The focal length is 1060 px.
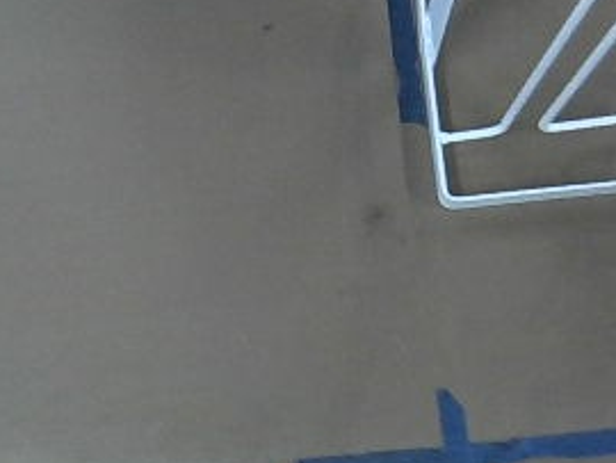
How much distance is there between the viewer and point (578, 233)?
43.2 centimetres

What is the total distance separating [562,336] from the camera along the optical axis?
42.3 cm

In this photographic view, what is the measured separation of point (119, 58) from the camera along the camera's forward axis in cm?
44.9

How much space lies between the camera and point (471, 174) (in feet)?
1.432

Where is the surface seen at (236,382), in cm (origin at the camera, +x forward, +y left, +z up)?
(42.0, 2.9, -6.0)

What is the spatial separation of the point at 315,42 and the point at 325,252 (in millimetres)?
89

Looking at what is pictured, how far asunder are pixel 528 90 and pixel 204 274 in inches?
5.68

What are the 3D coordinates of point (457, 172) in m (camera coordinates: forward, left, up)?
(0.437, -0.060, 0.024)

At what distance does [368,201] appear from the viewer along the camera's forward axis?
43.5 centimetres

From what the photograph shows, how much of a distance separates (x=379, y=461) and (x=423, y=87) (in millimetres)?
153

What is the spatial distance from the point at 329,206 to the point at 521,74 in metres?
0.095

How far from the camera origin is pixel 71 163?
1.443 feet

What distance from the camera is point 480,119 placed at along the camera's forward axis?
0.441m

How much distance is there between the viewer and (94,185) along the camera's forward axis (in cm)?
43.8

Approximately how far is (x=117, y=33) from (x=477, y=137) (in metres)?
0.156

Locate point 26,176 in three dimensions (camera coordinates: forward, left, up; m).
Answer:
(0.439, 0.117, 0.023)

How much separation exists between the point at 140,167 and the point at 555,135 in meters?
0.169

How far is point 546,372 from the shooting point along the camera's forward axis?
0.420 m
